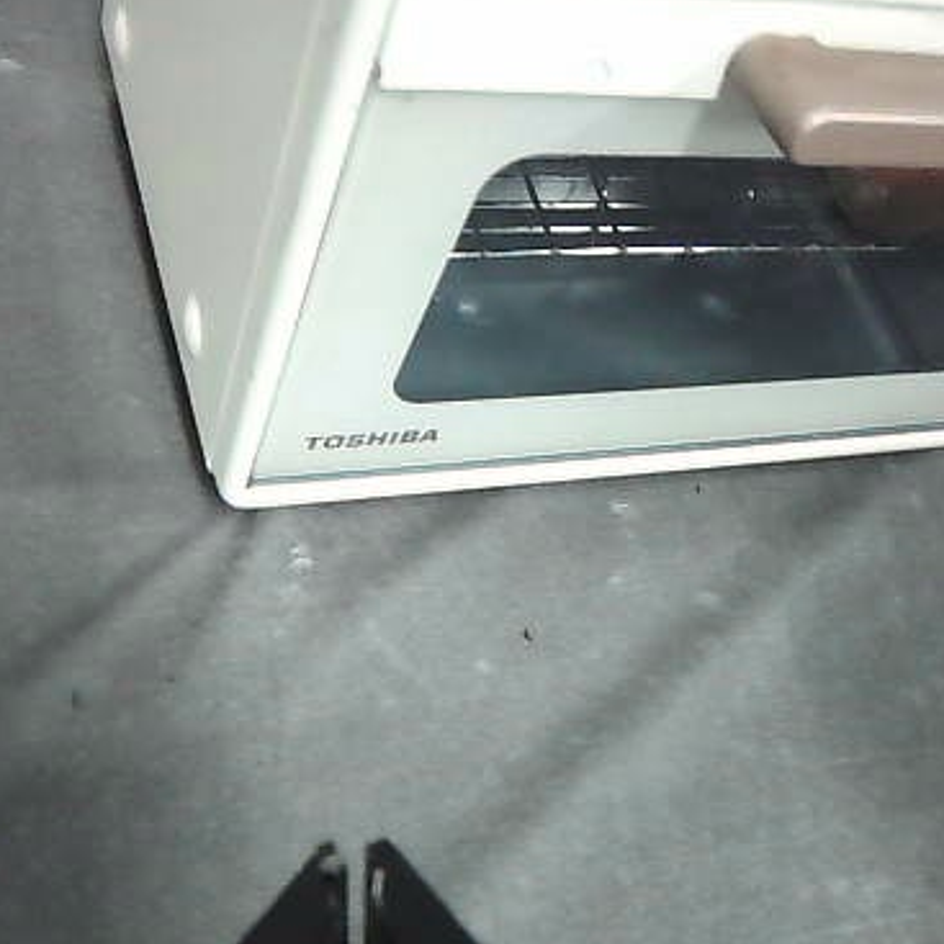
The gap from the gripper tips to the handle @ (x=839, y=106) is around 17.6 cm.
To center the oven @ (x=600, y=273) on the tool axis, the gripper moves 9.0 cm right and 3.2 cm up.
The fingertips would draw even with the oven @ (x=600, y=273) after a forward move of 33.8 cm.
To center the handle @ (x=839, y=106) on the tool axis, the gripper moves 9.1 cm right and 8.1 cm up.
